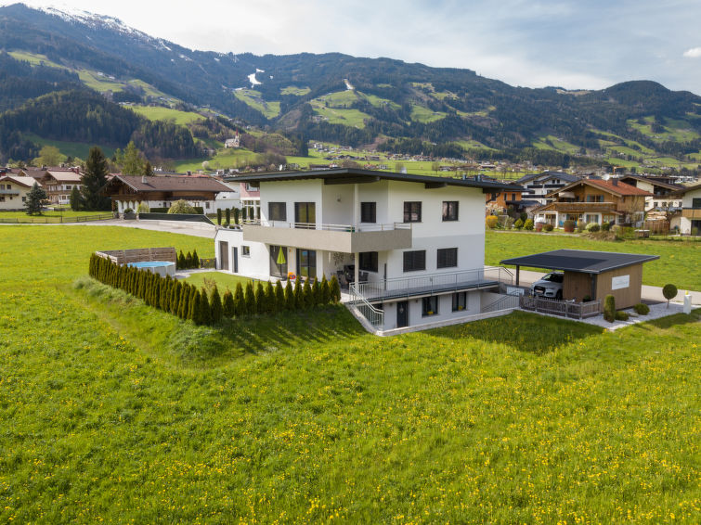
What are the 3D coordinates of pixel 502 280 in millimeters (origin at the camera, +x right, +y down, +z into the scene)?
(10952, 1302, 33438)

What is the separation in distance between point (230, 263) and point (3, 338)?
17.5 m

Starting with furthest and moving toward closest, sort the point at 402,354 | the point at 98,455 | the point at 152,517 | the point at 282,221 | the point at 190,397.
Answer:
the point at 282,221 → the point at 402,354 → the point at 190,397 → the point at 98,455 → the point at 152,517

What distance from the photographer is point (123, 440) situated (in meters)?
13.5

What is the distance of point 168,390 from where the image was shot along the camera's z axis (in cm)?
1641

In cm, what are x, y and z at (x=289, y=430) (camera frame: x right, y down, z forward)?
(-187, 515, 1422)

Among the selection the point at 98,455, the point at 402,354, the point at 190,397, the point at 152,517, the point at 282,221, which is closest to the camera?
the point at 152,517

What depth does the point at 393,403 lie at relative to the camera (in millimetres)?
16094

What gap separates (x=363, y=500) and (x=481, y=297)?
22.5 m

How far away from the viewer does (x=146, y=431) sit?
46.0ft

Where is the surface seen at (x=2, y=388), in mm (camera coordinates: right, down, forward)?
(-11714, 4233, 15641)

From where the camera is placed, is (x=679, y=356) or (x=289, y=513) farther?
(x=679, y=356)

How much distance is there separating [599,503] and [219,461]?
958 centimetres

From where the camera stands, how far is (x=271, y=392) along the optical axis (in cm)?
1645

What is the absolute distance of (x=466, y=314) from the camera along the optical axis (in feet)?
101

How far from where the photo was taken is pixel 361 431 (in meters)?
14.3

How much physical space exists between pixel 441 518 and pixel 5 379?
1536cm

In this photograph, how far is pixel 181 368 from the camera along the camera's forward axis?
59.6ft

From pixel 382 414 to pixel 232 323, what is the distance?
9.09m

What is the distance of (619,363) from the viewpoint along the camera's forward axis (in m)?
20.0

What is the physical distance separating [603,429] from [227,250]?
29.1 meters

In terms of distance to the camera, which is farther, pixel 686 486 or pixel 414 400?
pixel 414 400

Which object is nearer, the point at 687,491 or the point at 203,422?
the point at 687,491
